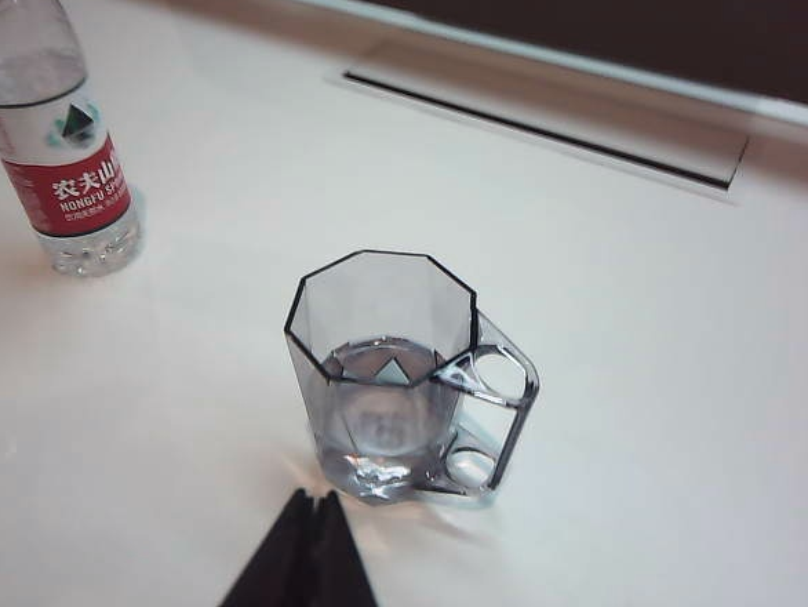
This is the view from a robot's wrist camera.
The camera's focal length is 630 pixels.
**Is the tool tip left of the bottle at <13, 42>?**
No.

**Up or down, going by the wrist camera, to point the end effector at the bottle at <13, 42>?**
Up.

**if the hand moves 40 cm straight ahead, does it still fall short of the bottle at <13, 42>**
No.

